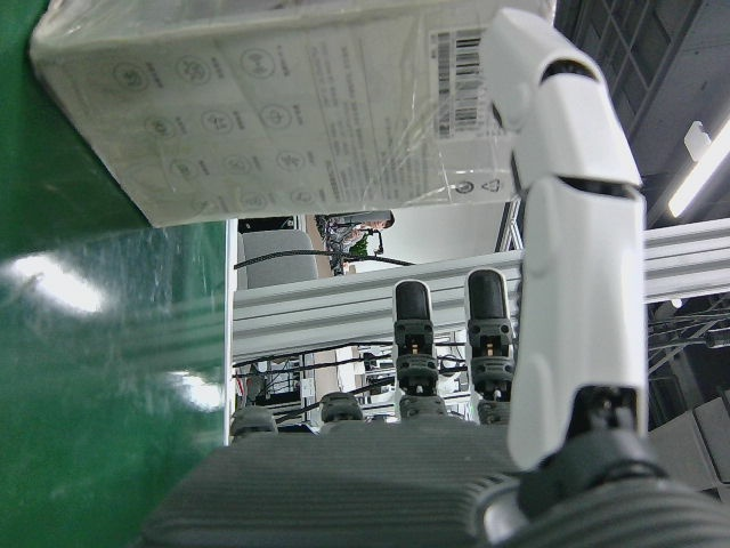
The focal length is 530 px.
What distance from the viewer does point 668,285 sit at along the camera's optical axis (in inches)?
18.40

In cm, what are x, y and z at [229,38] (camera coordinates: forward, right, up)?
(14.0, -3.6, 6.3)

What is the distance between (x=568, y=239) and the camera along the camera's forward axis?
0.077 metres

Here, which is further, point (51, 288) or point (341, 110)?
point (341, 110)

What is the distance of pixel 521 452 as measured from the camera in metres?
0.077

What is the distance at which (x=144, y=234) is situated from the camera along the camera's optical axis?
207 mm

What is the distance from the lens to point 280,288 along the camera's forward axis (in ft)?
1.608

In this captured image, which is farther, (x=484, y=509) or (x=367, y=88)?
(x=367, y=88)

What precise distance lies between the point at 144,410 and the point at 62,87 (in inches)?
4.31

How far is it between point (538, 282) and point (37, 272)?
0.115m

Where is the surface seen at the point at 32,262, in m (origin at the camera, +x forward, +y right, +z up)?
(0.124, -0.079, 0.004)

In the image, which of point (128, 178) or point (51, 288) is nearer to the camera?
point (51, 288)

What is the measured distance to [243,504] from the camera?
3.42 inches

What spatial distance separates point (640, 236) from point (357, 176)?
11.4 centimetres

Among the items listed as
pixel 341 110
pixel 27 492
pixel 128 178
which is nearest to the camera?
pixel 27 492

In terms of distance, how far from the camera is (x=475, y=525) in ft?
0.256

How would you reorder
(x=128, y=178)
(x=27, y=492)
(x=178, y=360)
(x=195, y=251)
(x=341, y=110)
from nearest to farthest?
(x=27, y=492) → (x=341, y=110) → (x=128, y=178) → (x=178, y=360) → (x=195, y=251)

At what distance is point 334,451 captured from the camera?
0.328 feet

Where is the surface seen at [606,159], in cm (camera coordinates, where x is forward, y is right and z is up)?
(8.0, 3.6, 1.8)

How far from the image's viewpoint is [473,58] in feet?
0.454

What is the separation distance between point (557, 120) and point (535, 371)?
4.0 centimetres

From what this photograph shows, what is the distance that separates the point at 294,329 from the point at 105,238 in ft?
1.027

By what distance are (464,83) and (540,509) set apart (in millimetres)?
111
